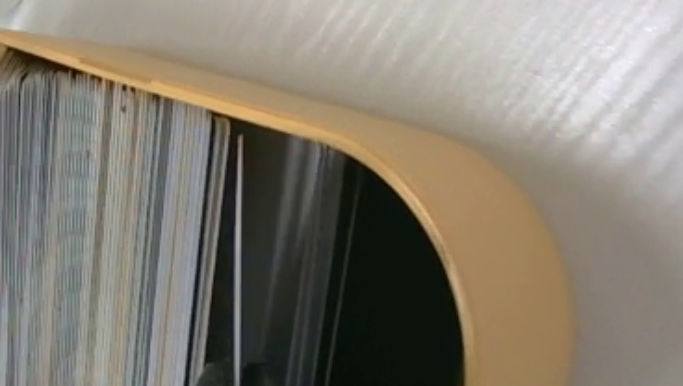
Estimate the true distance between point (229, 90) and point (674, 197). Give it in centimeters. About 8.3 cm.
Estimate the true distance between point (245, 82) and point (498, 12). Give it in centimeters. About 5.6 cm.
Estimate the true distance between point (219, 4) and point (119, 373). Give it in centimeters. About 9.5 cm.
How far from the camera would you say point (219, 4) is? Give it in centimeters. I'd say 20.6 cm.
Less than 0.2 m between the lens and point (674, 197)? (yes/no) Yes.
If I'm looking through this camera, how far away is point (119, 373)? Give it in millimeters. Approximately 177 mm.
